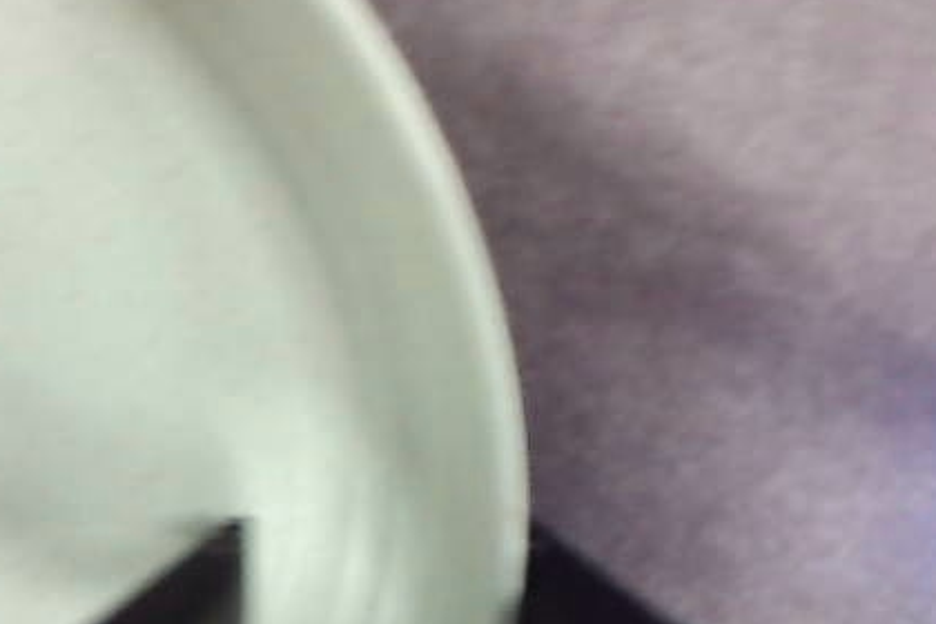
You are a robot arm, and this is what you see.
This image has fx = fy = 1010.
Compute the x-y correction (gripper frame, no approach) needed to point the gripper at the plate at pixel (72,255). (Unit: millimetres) 39 mm to the left, 37 mm up.
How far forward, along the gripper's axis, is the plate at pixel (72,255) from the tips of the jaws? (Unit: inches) 0.4 in.
